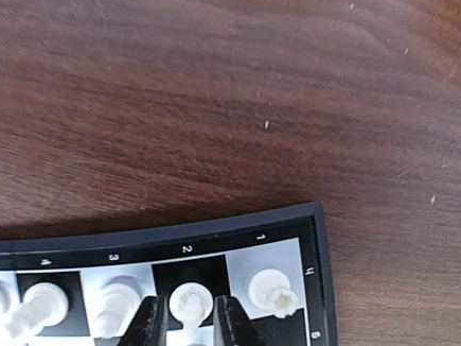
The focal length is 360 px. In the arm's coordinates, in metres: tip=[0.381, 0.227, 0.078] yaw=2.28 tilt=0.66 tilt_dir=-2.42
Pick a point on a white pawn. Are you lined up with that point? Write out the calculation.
White pawn: pixel (192, 301)
Going straight down, the gripper lands at: (191, 282)
Gap right in the image ≈ 0.001 m
Gap up in the image ≈ -0.008 m
Image right, in the arm's axes = (cos(yaw), sin(yaw)) = (cos(2.28), sin(2.28)) = (-0.651, 0.759)
Image up, in the arm's axes = (-sin(yaw), cos(yaw)) = (-0.759, -0.651)
Move = gap right × image right + gap up × image up = 0.001 × (-0.651, 0.759) + (-0.008) × (-0.759, -0.651) = (0.005, 0.006) m
Target = tip + move = (0.381, 0.227) + (0.005, 0.006) = (0.386, 0.233) m
Distance to move = √(0.005² + 0.006²) = 0.008 m
Lined up (within 0.02 m)? 0.008 < 0.02, so yes
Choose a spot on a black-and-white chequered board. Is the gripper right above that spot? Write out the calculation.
Black-and-white chequered board: pixel (217, 254)
Going straight down, the gripper lands at: (191, 282)
Gap right in the image ≈ 0.011 m
Gap up in the image ≈ 0.011 m
Image right, in the arm's axes = (cos(yaw), sin(yaw)) = (cos(2.28), sin(2.28)) = (-0.651, 0.759)
Image up, in the arm's axes = (-sin(yaw), cos(yaw)) = (-0.759, -0.651)
Move = gap right × image right + gap up × image up = 0.011 × (-0.651, 0.759) + 0.011 × (-0.759, -0.651) = (-0.016, 0.001) m
Target = tip + move = (0.381, 0.227) + (-0.016, 0.001) = (0.365, 0.228) m
Distance to move = √((-0.016)² + 0.001²) = 0.016 m
Lined up (within 0.02 m)? 0.016 < 0.02, so yes
